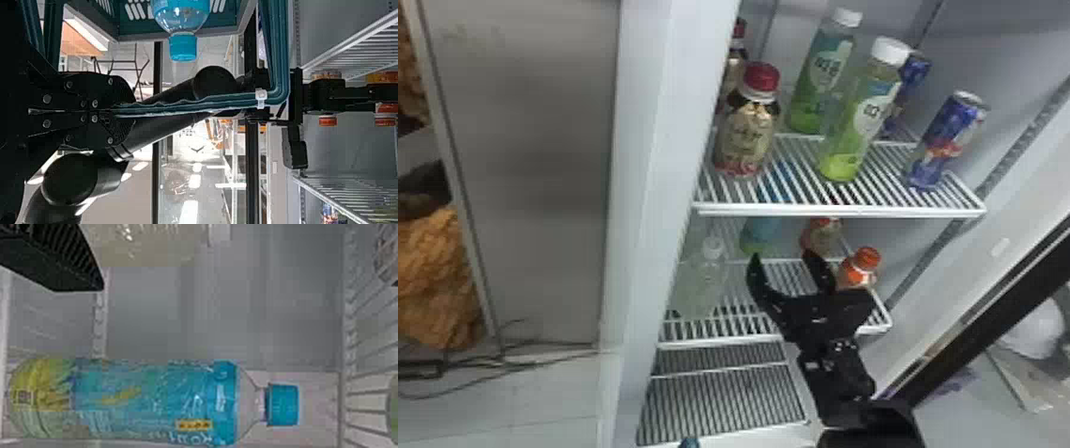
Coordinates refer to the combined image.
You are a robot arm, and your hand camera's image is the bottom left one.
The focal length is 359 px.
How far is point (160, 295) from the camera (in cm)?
42.2
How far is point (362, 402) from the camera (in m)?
0.358
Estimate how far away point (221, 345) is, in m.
0.418
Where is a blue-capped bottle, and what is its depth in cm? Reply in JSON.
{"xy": [142, 402], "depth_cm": 23.9}
